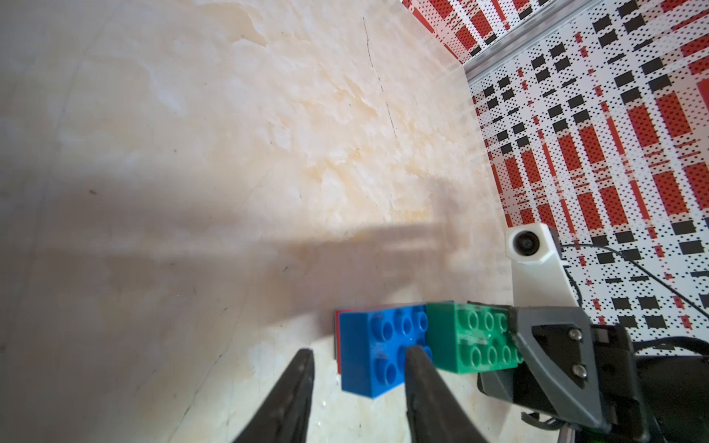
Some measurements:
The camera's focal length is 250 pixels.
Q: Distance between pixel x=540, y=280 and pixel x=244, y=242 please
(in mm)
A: 244 millimeters
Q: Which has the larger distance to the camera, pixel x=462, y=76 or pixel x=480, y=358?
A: Pixel x=462, y=76
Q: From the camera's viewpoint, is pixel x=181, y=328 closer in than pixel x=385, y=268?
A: Yes
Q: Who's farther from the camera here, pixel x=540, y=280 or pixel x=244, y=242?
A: Pixel x=540, y=280
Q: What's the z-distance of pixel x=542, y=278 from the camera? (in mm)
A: 221 millimeters
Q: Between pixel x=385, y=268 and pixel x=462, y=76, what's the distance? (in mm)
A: 502 millimeters
